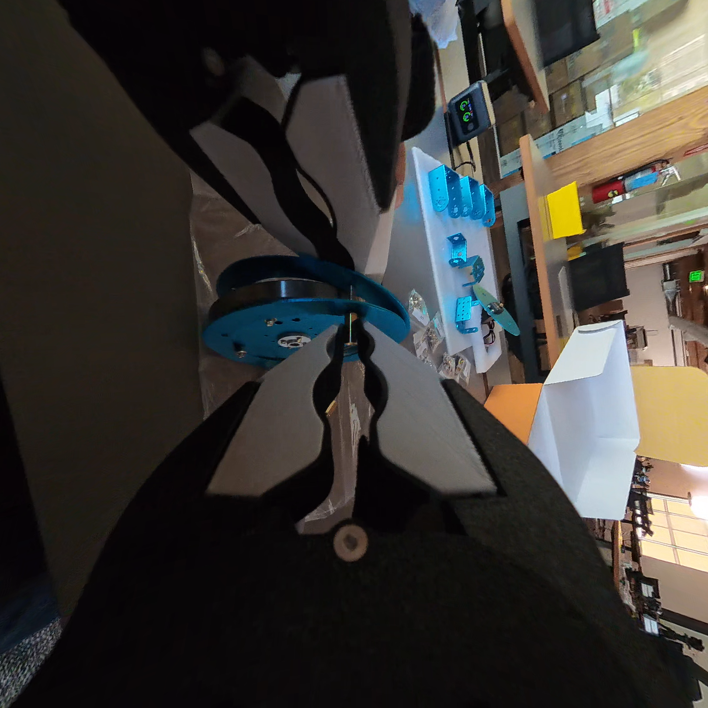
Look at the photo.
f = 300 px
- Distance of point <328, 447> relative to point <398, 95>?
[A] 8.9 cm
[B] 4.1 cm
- A
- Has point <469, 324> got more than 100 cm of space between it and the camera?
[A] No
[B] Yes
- A
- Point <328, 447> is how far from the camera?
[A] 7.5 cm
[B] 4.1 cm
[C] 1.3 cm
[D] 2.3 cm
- A
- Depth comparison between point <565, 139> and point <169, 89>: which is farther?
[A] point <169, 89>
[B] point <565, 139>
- B
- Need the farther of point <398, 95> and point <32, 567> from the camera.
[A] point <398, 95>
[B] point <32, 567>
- B
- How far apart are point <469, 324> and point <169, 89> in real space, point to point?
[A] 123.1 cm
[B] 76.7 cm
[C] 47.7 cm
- C
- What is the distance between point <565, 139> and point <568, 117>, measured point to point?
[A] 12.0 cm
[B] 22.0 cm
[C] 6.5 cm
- B
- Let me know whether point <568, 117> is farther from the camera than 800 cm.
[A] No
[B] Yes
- A
